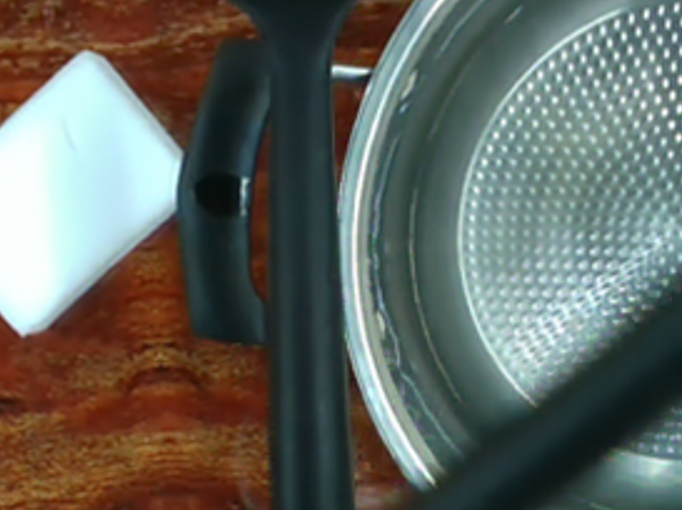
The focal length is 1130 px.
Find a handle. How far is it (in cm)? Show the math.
Position in the image: (228, 133)
Opposite edges: (221, 341), (224, 41)
Span in pixels = sqrt((224 - 221)**2 + (341 - 41)**2) = 300 px
True span ~ 10.2 cm
Depth = focal length * true span / span in pixels = 1130 * 10.2 / 300 = 38.4 cm
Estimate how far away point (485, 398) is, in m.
0.47
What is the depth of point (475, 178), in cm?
46.9
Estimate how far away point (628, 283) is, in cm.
47.3
